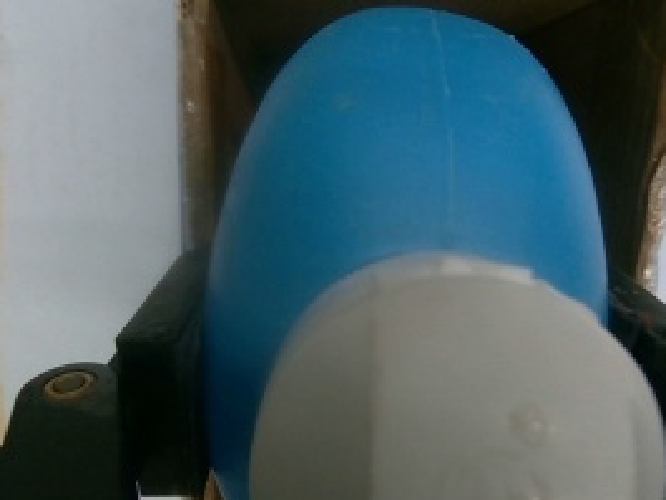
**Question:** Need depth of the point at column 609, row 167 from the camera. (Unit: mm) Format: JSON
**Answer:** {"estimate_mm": 126}

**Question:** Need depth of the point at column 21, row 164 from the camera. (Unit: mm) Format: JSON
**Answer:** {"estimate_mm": 273}

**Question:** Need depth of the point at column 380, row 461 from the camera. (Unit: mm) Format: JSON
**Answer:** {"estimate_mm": 50}

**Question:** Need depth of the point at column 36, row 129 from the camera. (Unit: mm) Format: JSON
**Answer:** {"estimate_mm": 270}

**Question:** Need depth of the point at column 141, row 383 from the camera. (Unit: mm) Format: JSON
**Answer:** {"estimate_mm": 70}

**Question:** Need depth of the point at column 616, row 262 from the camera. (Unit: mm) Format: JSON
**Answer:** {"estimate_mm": 121}

